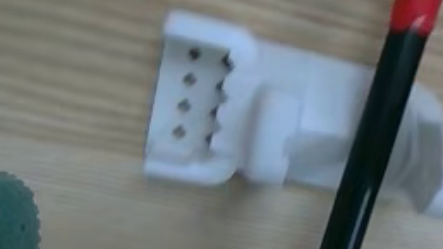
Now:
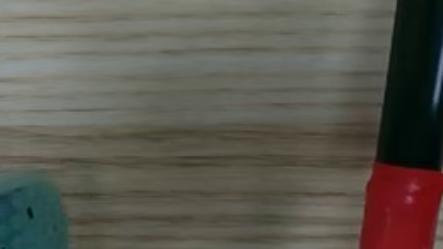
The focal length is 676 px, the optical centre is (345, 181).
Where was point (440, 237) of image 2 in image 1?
[432, 51]
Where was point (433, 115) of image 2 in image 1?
out of view
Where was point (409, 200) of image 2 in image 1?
out of view
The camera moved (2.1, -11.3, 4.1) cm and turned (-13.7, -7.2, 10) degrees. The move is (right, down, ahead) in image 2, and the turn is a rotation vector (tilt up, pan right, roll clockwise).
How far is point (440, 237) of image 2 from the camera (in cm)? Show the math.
Same point in image 1: (432, 51)
Lens distortion: small
Without the rotation = (432, 51) rotated by (13.7, 7.2, -10) degrees = (489, -156)
Disparity in y = -156 − 237 = -393 px
Pixels from centre = -156 − 181 = -337 px
Depth = (focal length × move down − pixels from centre × move ahead) ÷ disparity = (676 × (-11.3) − (-337) × 4.1) ÷ (-393) = (-7638.8 − (-1381.7)) ÷ (-393) = -6257.1 ÷ (-393) = 15.9 cm
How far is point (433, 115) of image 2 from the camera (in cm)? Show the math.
Same point in image 1: out of view, so can't triangulate
Depth ≈ 11.4 cm
